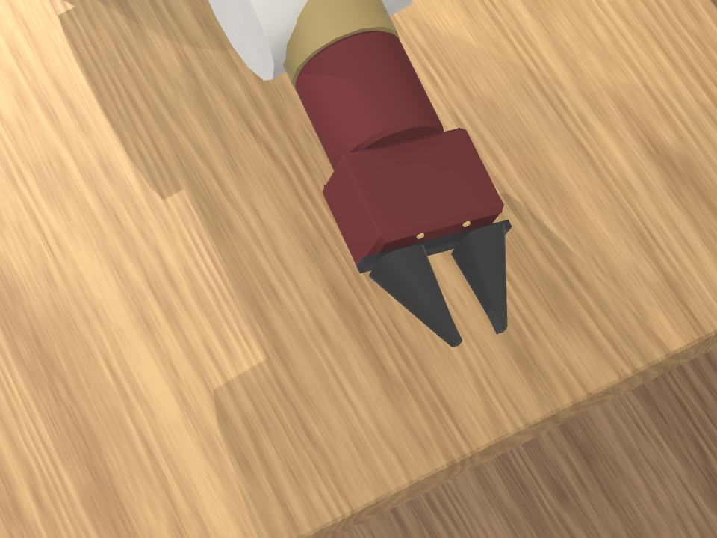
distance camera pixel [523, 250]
122.2 centimetres
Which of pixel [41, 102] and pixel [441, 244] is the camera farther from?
Pixel [41, 102]
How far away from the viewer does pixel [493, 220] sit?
108.6 centimetres
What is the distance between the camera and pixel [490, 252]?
106.8 centimetres
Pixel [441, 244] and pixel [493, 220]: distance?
4.0 centimetres
